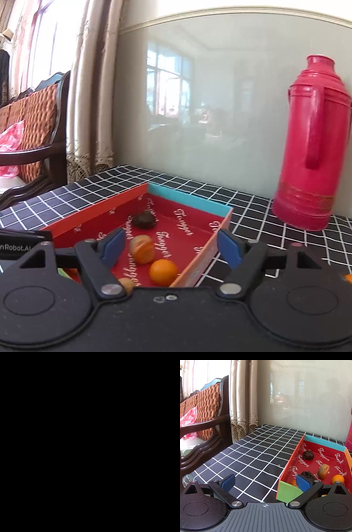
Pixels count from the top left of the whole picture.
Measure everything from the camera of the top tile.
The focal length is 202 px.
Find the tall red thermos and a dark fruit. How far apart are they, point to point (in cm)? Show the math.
Tall red thermos: pixel (312, 146), depth ≈ 27.4 cm
Dark fruit: pixel (144, 219), depth ≈ 32.2 cm
Gap across the image ≈ 30.4 cm
Depth gap = 32.2 - 27.4 = 4.8 cm
Distance = √(gap across the image² + depth gap²) = √(30.4² + 4.8²) = 30.8 cm
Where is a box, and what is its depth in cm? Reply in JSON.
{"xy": [177, 195], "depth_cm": 34.7}
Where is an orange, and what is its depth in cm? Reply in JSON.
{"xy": [163, 272], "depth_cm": 20.4}
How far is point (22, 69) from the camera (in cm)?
124.3
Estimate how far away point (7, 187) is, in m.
0.640
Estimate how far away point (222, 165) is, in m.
0.554
